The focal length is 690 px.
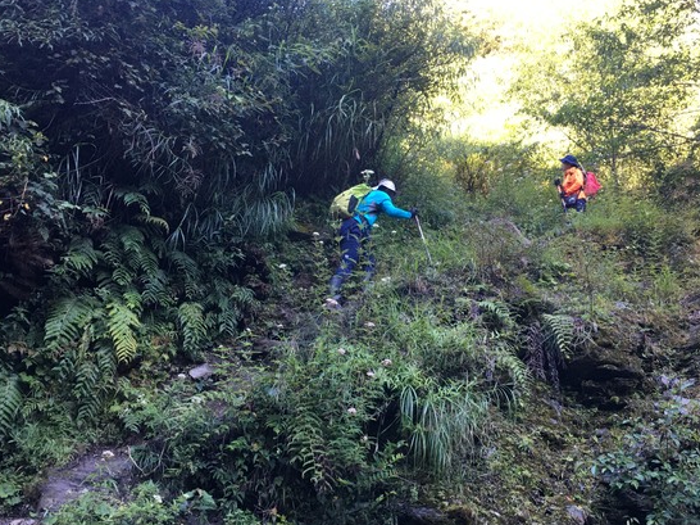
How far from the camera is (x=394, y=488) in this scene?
18.8 feet

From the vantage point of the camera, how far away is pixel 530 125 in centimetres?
1482

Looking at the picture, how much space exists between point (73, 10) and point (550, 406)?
645 cm

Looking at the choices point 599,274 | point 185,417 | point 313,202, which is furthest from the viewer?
point 313,202

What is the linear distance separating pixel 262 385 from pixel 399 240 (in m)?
4.83

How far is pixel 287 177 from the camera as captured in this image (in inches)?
403

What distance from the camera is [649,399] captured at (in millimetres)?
7159

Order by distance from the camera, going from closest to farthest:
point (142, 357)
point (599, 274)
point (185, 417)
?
point (185, 417) < point (142, 357) < point (599, 274)

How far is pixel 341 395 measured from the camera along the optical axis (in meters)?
5.82

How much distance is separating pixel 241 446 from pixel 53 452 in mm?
1606

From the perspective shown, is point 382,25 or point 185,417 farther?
point 382,25

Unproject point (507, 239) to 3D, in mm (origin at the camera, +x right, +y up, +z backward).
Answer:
(2184, 320, -9558)

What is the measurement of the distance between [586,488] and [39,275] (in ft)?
18.2

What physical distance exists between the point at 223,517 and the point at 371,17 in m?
8.08

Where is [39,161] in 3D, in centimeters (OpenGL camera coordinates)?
(-296, 96, -684)

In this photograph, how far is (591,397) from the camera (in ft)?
24.1

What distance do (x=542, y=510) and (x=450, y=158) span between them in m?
8.96

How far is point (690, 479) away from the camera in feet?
19.1

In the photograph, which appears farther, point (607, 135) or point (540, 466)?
point (607, 135)

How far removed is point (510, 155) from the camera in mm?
14554

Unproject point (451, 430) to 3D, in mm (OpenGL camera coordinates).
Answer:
(892, -1469, -5975)

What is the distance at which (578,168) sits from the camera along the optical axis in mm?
12338

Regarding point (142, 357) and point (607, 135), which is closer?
point (142, 357)
